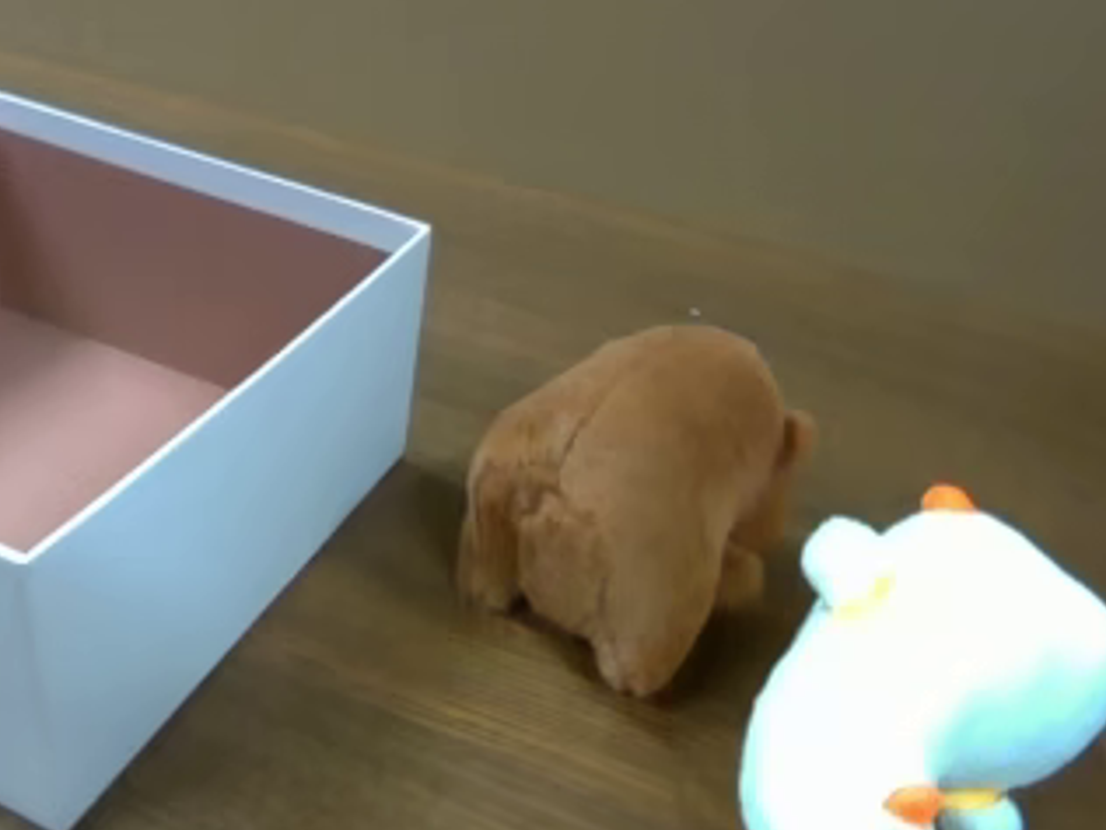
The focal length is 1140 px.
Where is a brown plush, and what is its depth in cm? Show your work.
Pixel: (645, 450)
Endpoints: (558, 620), (730, 336)
Size in the image = sqrt((730 - 558)**2 + (620 - 336)**2) = 332 px
Real size ~ 9.8 cm
Depth = focal length * real size / size in the image = 1140 * 9.8 / 332 = 33.7 cm
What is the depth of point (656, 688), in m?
0.333
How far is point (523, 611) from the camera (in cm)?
36.2
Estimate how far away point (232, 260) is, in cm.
40.2
